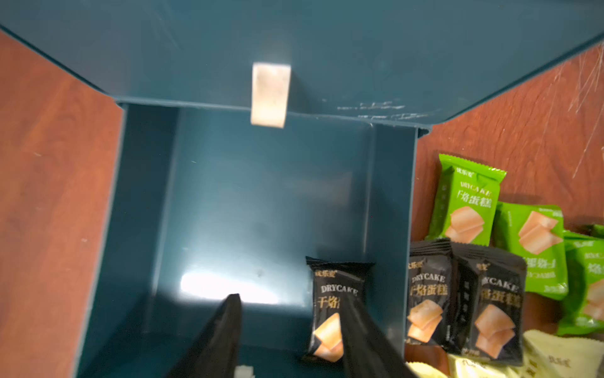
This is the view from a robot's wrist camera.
further back: the point at (x=204, y=221) or the point at (x=117, y=282) = point at (x=204, y=221)
estimated depth of the point at (x=447, y=155) (centimetres) = 19.2
the point at (x=452, y=146) vs the point at (x=147, y=156) farther = point at (x=452, y=146)
true distance the point at (x=447, y=155) to the point at (x=345, y=236) (centimetres) = 11.5
Euclidean the point at (x=147, y=156)–the point at (x=523, y=337) (centimetres) = 31.0
